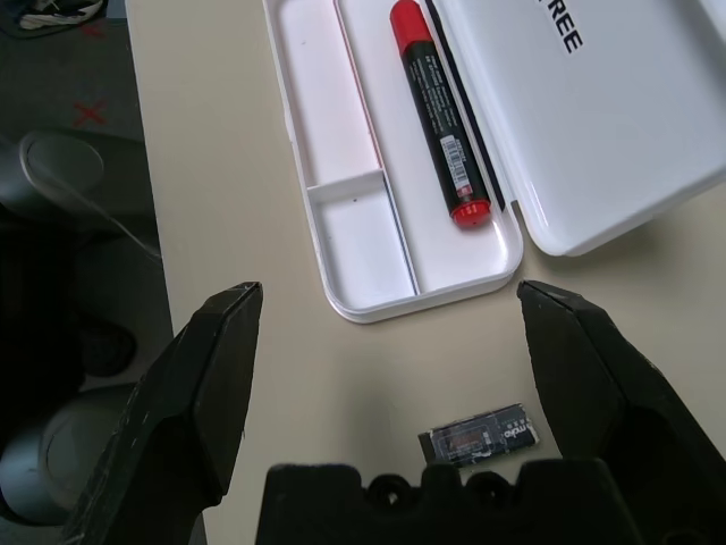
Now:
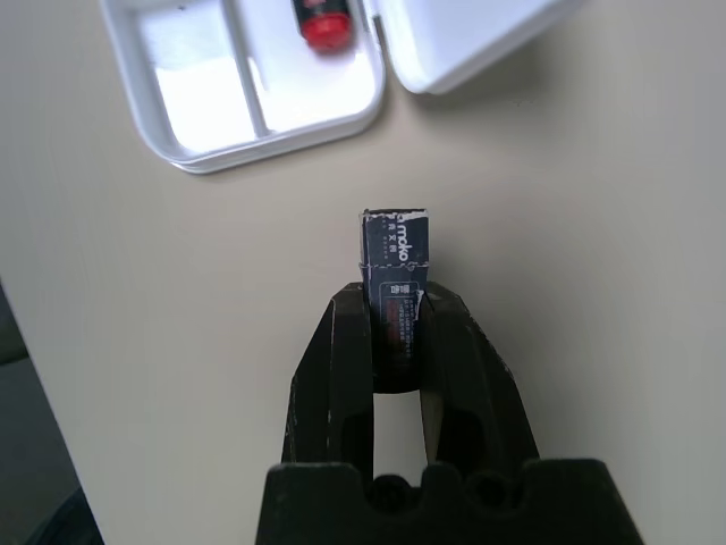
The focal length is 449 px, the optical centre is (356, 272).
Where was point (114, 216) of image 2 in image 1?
[288, 358]
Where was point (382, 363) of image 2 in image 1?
hidden
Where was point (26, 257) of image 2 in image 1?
hidden
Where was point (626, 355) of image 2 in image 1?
out of view
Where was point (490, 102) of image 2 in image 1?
[613, 266]
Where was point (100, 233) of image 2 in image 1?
[275, 372]
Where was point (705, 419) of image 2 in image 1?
out of view
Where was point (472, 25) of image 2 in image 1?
[603, 206]
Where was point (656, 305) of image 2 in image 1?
out of view
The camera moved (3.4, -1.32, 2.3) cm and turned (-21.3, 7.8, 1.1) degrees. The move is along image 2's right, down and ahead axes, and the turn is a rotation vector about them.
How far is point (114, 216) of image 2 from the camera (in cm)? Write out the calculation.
In image 1: (288, 358)
Lens distortion: small
Without the rotation = (288, 358) rotated by (21.3, -7.8, -1.1) degrees = (223, 191)
Shift in x = 223 - 114 = 109 px
Pixels from centre = 223 - 356 = -133 px
Depth = (focal length * move right - pixels from centre * move ahead) / shift = (449 * 3.4 - (-133) * 2.3) / 109 = (1526.6 - (-305.9)) / 109 = 1832.5 / 109 = 16.8 cm
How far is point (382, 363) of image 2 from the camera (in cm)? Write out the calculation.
In image 1: hidden, so can't triangulate
Depth: about 10.9 cm
